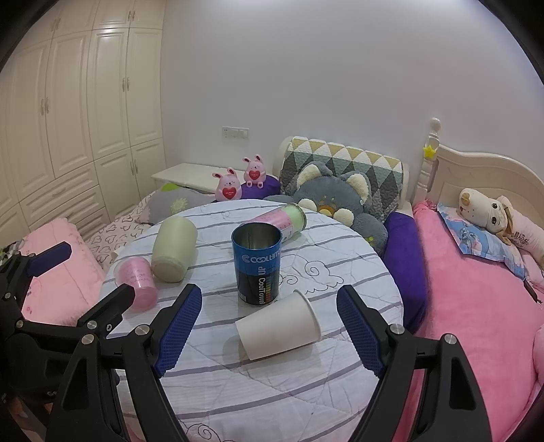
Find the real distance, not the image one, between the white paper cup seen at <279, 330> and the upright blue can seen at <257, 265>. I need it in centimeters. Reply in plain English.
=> distance from the white paper cup seen at <279, 330> to the upright blue can seen at <257, 265> is roughly 8.3 cm
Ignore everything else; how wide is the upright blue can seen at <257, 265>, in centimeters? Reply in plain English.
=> The true width of the upright blue can seen at <257, 265> is 5.9 cm.
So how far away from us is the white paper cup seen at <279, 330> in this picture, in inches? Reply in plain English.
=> Measured from the camera, the white paper cup seen at <279, 330> is 8.1 in away.
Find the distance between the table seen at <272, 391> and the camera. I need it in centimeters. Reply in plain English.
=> The depth of the table seen at <272, 391> is 18.7 cm.
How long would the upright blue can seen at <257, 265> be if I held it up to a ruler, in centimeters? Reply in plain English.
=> The true length of the upright blue can seen at <257, 265>, not its pixel size, is 12.0 cm.
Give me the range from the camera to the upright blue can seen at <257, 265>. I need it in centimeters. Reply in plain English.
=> The estimated depth of the upright blue can seen at <257, 265> from the camera is 25.4 cm.
